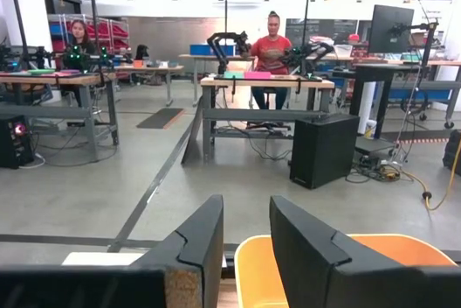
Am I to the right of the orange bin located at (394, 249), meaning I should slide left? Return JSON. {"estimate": false}
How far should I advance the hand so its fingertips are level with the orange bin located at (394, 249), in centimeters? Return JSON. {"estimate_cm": 14.8}
